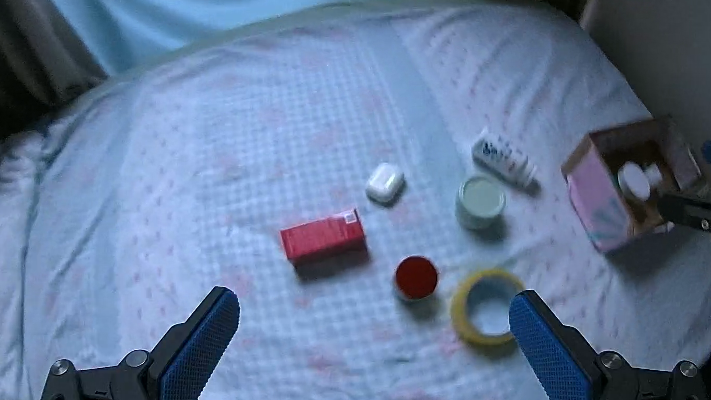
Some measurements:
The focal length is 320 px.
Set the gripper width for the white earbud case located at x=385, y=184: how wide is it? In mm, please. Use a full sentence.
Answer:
The true width of the white earbud case located at x=385, y=184 is 50 millimetres.
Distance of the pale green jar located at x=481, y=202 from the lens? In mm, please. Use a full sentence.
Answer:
From the viewpoint of this photo, the pale green jar located at x=481, y=202 is 420 millimetres away.
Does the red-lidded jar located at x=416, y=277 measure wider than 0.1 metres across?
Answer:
No.
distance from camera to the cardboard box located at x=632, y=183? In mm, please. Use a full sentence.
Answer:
Relative to the camera, the cardboard box located at x=632, y=183 sits at a depth of 412 millimetres.
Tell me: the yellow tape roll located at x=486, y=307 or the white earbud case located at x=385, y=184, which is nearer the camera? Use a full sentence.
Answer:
Between the yellow tape roll located at x=486, y=307 and the white earbud case located at x=385, y=184, the one that comes first in depth is the yellow tape roll.
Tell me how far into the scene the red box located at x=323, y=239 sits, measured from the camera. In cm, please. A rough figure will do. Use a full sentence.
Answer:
Measured from the camera, the red box located at x=323, y=239 is 39 centimetres away.
